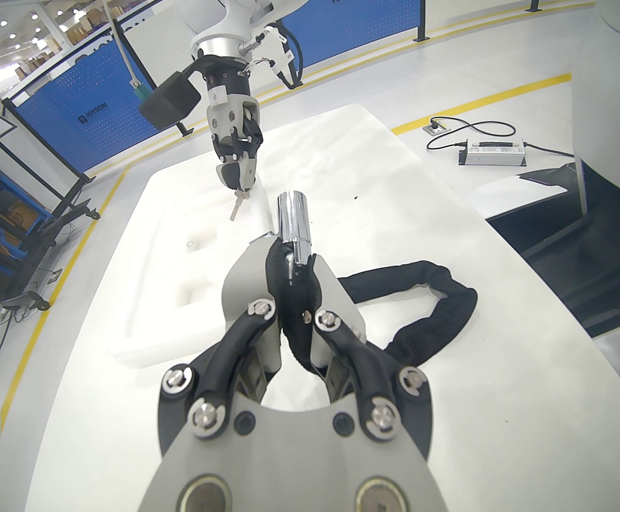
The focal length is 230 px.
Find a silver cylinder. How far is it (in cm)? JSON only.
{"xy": [293, 223], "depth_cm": 13.0}
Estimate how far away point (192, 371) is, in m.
0.070
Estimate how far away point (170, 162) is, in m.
2.398
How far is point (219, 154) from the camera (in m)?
0.332
